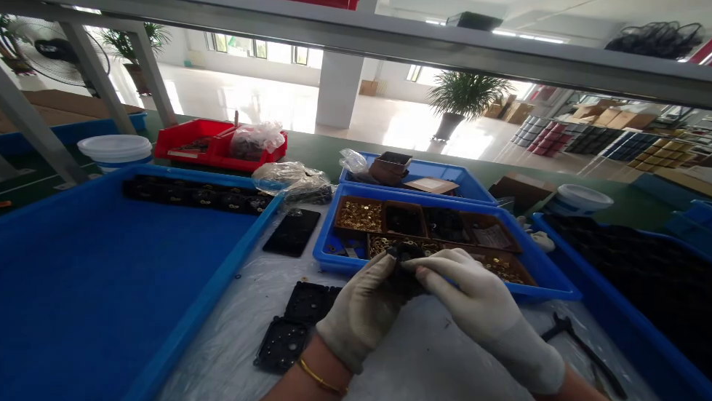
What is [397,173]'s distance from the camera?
0.690 metres

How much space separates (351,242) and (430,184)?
36.8 cm

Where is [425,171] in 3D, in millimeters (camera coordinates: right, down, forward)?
(250, -137, 823)

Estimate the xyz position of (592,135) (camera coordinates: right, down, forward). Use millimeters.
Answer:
(5699, -2075, 5653)

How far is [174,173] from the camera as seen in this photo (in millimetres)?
513

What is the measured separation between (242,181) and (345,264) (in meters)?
0.357

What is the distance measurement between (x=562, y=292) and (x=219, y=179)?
724mm

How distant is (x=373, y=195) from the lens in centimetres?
58.0

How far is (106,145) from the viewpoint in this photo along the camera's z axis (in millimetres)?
501

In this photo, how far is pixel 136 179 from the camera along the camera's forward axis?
497 mm

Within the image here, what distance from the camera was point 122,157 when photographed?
1.702ft

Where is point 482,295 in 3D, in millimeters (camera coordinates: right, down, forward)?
(120, 119, 229)

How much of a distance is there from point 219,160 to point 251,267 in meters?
0.430

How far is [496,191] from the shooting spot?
32.18 inches

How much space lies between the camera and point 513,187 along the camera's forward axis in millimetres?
787

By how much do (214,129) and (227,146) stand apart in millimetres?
270

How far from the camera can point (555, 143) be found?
488.5cm
